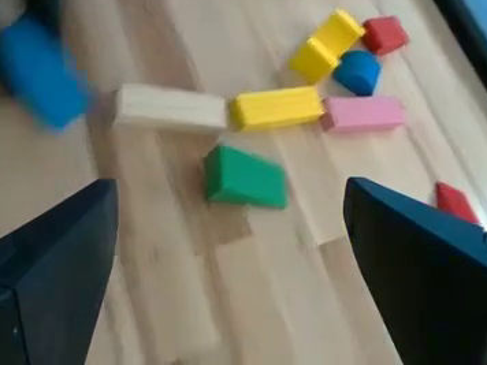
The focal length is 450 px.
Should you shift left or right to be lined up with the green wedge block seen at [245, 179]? right
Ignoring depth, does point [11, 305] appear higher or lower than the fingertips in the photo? lower
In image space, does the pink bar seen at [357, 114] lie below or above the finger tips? above
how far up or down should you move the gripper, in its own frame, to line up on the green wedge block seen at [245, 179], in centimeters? down: 7.6 centimeters
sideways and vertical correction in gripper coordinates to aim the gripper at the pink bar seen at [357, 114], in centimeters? right: 11.5 centimeters and down: 6.2 centimeters
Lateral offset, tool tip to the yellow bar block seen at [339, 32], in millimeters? right: 109 millimeters
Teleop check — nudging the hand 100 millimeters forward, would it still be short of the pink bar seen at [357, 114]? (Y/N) Y
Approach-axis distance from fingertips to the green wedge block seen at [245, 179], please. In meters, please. 0.150 meters
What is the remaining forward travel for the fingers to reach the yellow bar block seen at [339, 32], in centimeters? 27.7 centimeters
